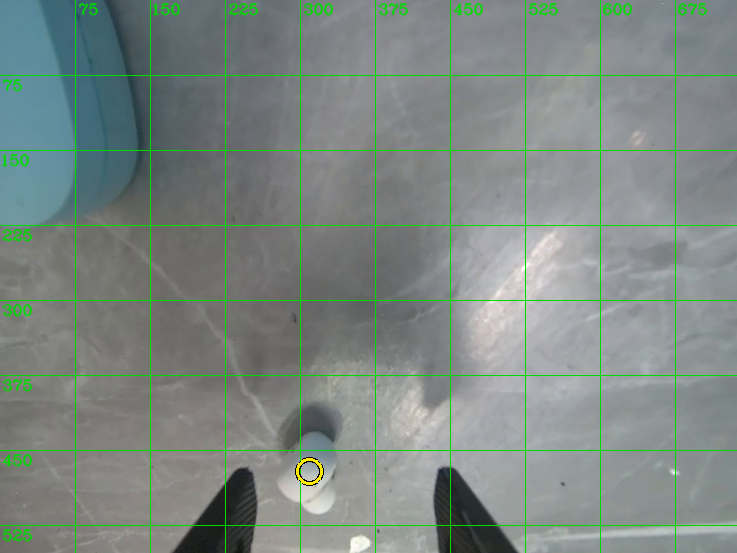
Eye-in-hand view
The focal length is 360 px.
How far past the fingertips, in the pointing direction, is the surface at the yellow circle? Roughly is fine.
Around 1 cm
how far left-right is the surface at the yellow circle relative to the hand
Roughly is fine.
1 cm left
